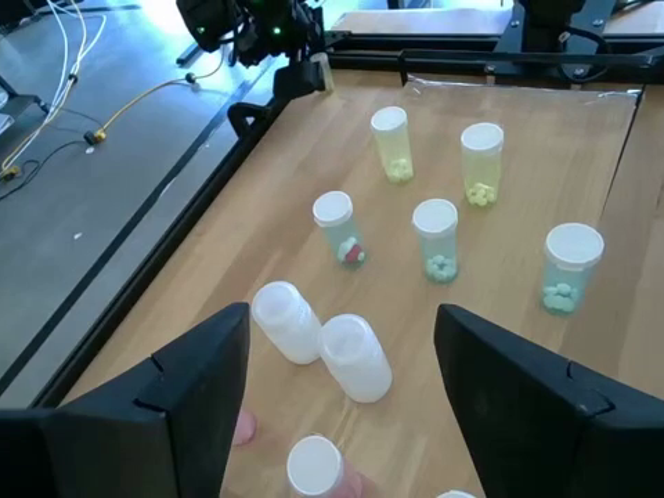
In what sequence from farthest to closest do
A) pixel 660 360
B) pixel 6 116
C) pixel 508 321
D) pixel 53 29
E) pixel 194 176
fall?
pixel 53 29 > pixel 6 116 > pixel 194 176 > pixel 660 360 > pixel 508 321

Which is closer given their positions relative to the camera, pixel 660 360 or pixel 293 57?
pixel 660 360

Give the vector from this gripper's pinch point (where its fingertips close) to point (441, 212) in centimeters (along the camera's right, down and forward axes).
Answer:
(6.3, -4.2, 16.7)

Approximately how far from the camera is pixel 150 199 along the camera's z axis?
209.8 centimetres

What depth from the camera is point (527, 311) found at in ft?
0.949

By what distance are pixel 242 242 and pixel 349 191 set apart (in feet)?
0.794

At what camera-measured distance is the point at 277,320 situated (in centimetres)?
26.5

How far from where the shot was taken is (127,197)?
217.1cm

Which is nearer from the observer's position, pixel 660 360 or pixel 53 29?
pixel 660 360

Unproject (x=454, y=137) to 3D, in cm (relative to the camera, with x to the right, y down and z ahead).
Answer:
(10.5, -9.6, 39.6)

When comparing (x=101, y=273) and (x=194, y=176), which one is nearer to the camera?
(x=101, y=273)

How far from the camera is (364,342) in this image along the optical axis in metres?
0.241

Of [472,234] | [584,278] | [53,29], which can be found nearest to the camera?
[584,278]

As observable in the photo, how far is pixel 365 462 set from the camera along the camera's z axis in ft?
0.854

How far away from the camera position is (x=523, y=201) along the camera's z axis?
0.339 m

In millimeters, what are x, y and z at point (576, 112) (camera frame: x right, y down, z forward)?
(197, -111, 376)

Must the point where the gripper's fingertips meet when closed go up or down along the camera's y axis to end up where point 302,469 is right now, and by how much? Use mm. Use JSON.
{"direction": "down", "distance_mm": 84}

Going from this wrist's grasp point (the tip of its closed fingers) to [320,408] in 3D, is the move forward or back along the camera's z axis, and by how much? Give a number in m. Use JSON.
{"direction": "forward", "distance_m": 0.176}

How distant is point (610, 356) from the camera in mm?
399

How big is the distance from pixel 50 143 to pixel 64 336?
1.610 m

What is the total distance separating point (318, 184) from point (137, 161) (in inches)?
80.28

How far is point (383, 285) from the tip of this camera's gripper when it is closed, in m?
0.220

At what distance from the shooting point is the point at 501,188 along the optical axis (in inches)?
13.82

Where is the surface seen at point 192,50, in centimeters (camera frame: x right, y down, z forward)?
(-92.8, -132.0, 292.0)

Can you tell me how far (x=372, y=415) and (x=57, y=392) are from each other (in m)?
0.431

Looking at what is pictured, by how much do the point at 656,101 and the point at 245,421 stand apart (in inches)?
23.08

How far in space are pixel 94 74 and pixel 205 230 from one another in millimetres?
3221
